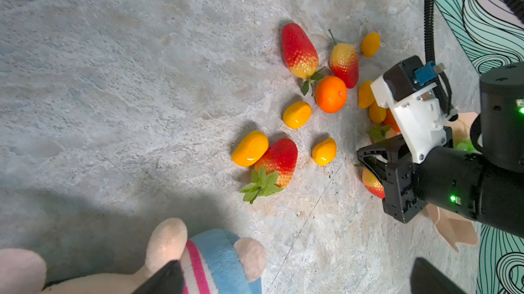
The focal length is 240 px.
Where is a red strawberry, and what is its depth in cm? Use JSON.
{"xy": [301, 59], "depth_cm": 26.0}
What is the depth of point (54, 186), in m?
0.17
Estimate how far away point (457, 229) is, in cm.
45.4
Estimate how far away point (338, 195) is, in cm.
33.1
